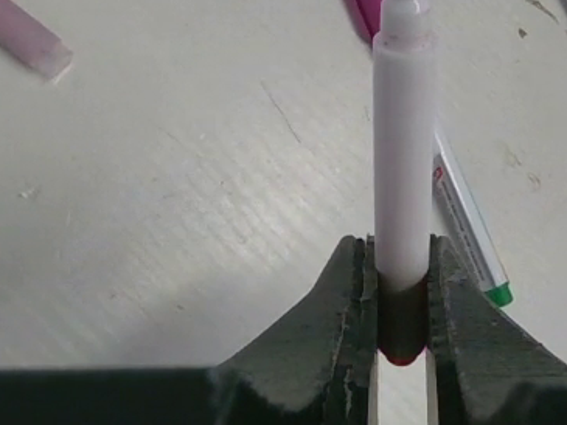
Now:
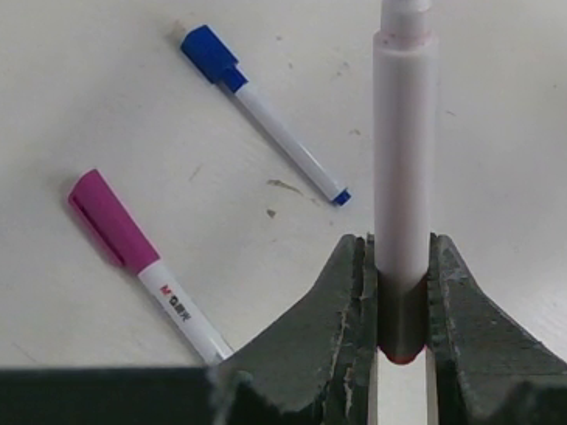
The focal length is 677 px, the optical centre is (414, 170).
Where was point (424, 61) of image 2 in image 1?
moved
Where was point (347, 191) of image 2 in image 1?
out of view
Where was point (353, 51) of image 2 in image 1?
out of view
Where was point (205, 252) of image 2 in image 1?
[449, 52]
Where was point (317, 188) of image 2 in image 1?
out of view
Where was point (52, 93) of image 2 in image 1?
out of view
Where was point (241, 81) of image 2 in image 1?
out of view
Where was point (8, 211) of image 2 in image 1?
out of view
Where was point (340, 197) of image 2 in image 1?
out of view
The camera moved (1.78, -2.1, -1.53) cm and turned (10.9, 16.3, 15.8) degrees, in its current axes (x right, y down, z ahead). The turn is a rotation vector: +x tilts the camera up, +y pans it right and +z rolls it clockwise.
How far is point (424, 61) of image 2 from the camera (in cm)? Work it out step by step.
Match in image 1: it moved, so can't triangulate
Estimated depth ≈ 9.4 cm
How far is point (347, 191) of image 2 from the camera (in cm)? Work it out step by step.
Match in image 1: out of view, so can't triangulate
Estimated depth ≈ 31.8 cm
